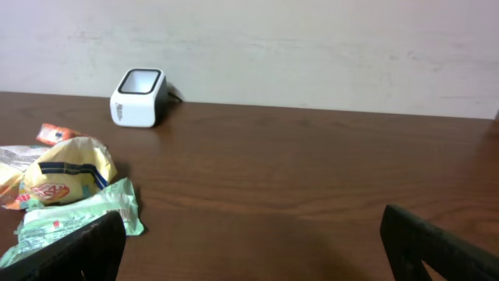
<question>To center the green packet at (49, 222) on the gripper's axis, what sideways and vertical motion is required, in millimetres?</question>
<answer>left: 204mm and down: 113mm</answer>
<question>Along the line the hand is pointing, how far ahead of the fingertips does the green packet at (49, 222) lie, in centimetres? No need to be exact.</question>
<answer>around 12cm</answer>
